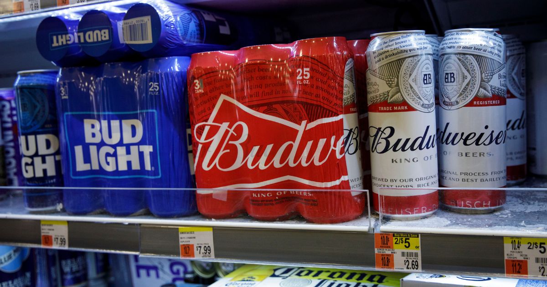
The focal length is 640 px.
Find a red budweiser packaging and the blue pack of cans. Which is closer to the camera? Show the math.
Red budweiser packaging: pixel (278, 132), depth ≈ 71.9 cm
Blue pack of cans: pixel (126, 136), depth ≈ 79.7 cm
Compare the depths: 71.9 < 79.7
Closer: red budweiser packaging
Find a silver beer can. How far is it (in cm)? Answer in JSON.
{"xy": [402, 123], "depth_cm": 66.9}
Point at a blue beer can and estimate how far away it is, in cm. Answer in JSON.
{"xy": [71, 114], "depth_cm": 81.9}
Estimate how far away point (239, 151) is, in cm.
74.2
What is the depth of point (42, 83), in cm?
84.7
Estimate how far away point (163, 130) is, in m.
0.770
